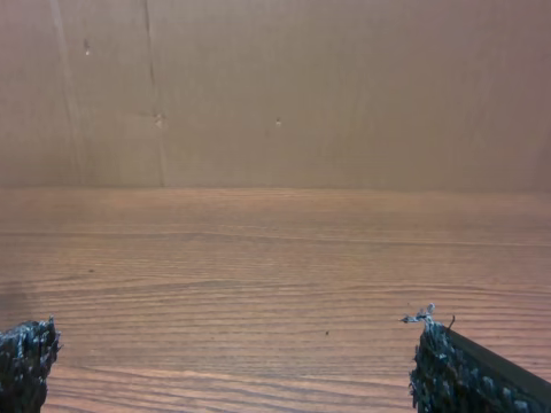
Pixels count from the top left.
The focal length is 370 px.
The distance from the camera to the surface at (93, 47) comes out to 533 millimeters.
When the surface at (54, 371) and the surface at (254, 230) are compared by distance to the camera, the closer is the surface at (54, 371).
Looking through the camera, the surface at (26, 282) is about 385 millimeters away.
The range from the camera to the surface at (107, 174) is 619 millimeters.
